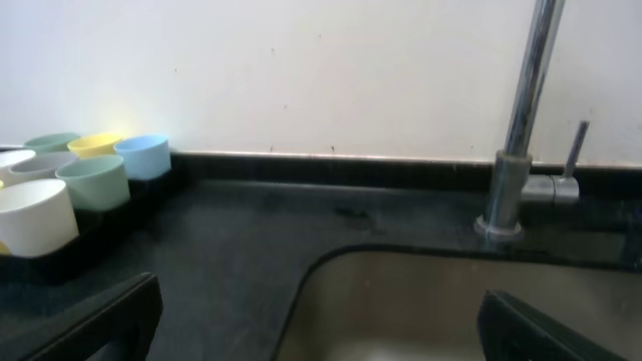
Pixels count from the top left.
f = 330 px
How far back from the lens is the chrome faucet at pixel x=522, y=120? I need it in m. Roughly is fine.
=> 0.35 m.
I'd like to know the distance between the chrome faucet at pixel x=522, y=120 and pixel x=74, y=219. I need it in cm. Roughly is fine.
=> 52 cm.
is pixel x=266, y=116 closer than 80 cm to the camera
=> Yes.
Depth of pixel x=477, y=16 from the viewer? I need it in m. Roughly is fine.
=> 0.40 m.
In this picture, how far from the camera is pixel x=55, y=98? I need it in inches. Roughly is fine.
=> 23 in.
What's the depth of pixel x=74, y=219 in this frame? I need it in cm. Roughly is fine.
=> 39 cm.
